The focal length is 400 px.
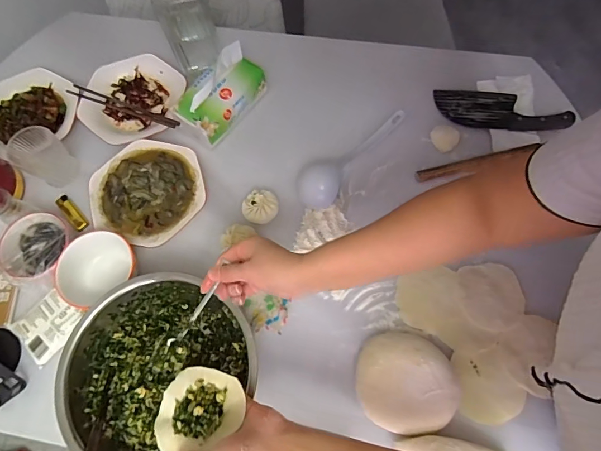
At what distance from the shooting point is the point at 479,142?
0.757 meters

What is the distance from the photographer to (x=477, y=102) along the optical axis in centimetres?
79.2

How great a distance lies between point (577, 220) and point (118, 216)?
2.209 ft

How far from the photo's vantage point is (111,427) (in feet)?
1.814

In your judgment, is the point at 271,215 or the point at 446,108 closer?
the point at 271,215

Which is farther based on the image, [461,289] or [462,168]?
[462,168]

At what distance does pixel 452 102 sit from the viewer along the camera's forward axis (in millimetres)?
797

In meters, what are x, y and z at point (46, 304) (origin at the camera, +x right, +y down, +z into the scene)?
(-0.422, 0.131, 0.658)

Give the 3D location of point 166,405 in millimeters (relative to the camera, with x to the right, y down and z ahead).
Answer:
(-162, 218, 479)

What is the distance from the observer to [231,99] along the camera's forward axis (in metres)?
0.748

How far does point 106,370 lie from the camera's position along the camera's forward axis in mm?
587

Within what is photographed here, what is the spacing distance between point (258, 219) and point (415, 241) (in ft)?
1.091

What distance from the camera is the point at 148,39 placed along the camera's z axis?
0.931 m

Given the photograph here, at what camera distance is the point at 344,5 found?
1460 mm

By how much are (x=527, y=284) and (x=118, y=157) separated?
0.764 metres

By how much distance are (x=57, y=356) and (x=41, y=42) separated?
2.440 feet

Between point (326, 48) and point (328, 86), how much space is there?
95mm

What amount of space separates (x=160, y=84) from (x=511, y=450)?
0.913 meters

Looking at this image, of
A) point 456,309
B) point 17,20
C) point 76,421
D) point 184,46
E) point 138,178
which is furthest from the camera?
point 17,20

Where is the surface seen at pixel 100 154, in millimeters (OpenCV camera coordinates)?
(-390, -138, 771)

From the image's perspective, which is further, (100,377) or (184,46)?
(184,46)

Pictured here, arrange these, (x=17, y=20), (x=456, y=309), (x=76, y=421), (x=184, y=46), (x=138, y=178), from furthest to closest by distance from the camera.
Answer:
(x=17, y=20)
(x=184, y=46)
(x=138, y=178)
(x=456, y=309)
(x=76, y=421)

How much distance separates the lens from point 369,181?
728 mm
